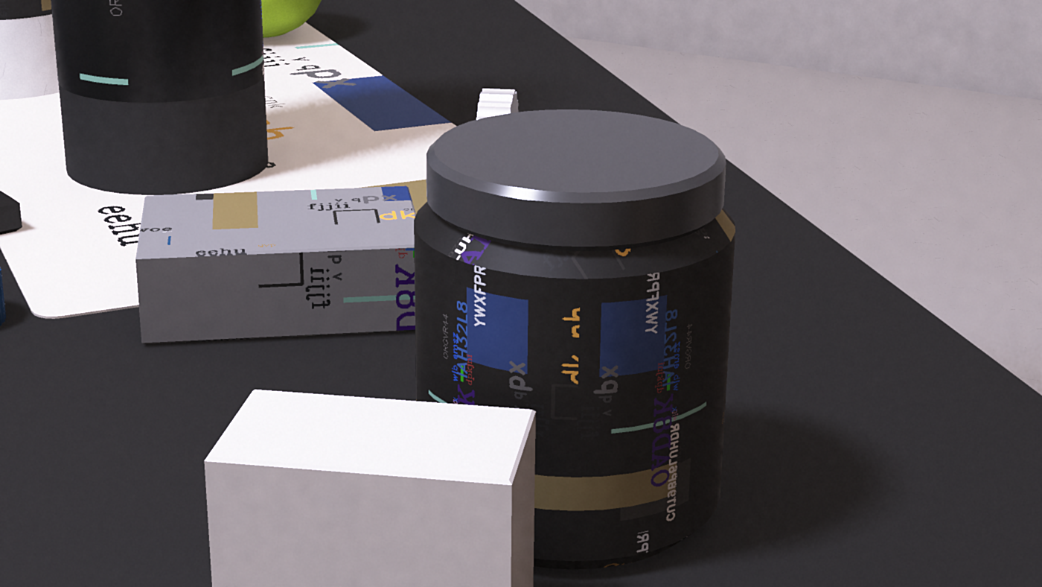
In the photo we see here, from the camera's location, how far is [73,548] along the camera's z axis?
46.5 cm

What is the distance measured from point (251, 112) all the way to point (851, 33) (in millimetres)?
3736

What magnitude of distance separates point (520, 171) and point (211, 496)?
0.109 metres

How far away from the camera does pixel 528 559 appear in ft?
1.401

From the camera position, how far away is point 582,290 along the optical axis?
16.62 inches

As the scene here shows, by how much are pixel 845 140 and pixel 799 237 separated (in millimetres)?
3200

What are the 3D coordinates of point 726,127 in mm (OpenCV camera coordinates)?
(459, -371, 3916)

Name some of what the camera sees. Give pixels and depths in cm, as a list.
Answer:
- box [276, 264]: 58.6 cm

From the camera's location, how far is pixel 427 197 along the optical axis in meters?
0.450

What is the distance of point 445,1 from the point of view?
3.609ft

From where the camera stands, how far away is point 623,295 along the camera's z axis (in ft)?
1.392

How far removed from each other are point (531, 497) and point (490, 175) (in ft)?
0.259

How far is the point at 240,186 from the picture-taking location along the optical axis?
0.749 meters

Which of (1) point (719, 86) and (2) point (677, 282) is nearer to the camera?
(2) point (677, 282)

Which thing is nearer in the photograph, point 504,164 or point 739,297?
point 504,164

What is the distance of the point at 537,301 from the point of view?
0.425 meters

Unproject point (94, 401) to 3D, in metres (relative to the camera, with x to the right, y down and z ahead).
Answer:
(-0.134, 0.034, 0.550)

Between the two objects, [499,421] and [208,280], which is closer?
[499,421]
